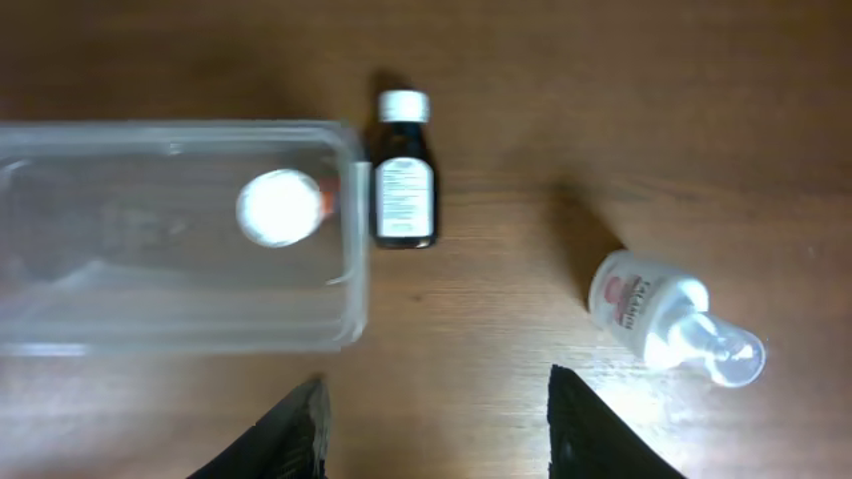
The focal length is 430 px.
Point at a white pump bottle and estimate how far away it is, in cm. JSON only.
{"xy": [666, 326], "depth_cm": 24.9}
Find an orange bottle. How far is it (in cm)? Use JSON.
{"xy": [278, 210], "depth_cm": 20.1}
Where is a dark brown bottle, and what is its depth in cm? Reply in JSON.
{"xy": [404, 186], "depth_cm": 30.5}
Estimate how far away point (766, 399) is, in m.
0.37
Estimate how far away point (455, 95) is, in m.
0.33
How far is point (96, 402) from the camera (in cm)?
37.1
